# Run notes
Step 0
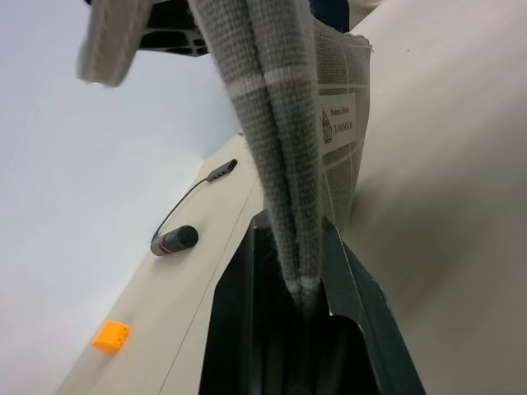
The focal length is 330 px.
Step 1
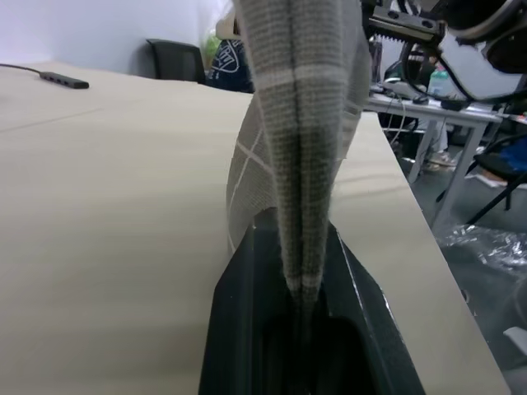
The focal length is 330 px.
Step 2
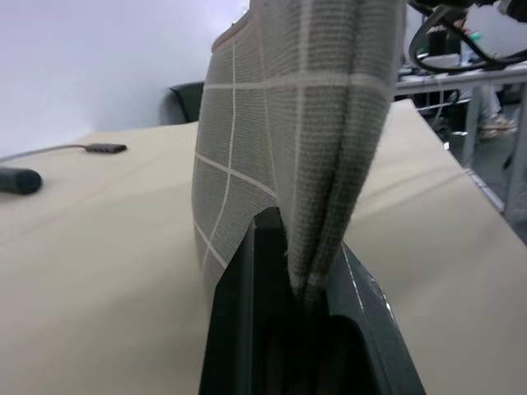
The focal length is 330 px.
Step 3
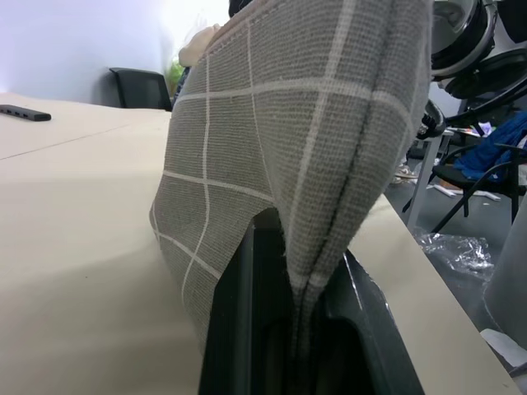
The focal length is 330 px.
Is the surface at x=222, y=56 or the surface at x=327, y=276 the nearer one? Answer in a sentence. Checking the surface at x=222, y=56 against the surface at x=327, y=276, the one with less depth is the surface at x=327, y=276.
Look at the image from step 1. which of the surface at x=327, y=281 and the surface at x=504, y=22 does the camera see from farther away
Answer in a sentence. Given the surface at x=327, y=281 and the surface at x=504, y=22, the farther one from the lens is the surface at x=504, y=22.
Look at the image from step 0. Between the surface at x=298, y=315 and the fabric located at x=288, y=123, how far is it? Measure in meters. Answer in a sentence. A string stretched from the fabric located at x=288, y=123 to the surface at x=298, y=315 would measure 0.036 m.
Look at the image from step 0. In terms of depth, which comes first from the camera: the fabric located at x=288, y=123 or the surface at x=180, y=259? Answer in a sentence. Of the fabric located at x=288, y=123 and the surface at x=180, y=259, the camera is closer to the fabric located at x=288, y=123.
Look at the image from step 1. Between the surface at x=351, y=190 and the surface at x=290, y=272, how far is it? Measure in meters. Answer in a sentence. The Euclidean distance from the surface at x=290, y=272 to the surface at x=351, y=190 measures 0.238 m.
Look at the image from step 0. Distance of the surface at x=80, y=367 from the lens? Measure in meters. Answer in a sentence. The depth of the surface at x=80, y=367 is 0.540 m.
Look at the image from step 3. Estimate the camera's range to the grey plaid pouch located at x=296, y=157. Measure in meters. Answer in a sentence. Measured from the camera, the grey plaid pouch located at x=296, y=157 is 0.064 m away.
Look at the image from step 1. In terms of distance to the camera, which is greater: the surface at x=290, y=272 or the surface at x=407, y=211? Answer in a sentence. Of the two, the surface at x=290, y=272 and the surface at x=407, y=211, the farther is the surface at x=407, y=211.
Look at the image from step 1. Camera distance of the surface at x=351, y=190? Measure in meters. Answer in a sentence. The surface at x=351, y=190 appears at a camera distance of 0.285 m.
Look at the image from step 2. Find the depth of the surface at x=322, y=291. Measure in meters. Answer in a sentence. The z-distance from the camera to the surface at x=322, y=291 is 0.062 m.
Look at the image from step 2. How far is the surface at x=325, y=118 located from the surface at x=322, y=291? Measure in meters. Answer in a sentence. Going straight from the surface at x=325, y=118 to the surface at x=322, y=291 covers 0.034 m.
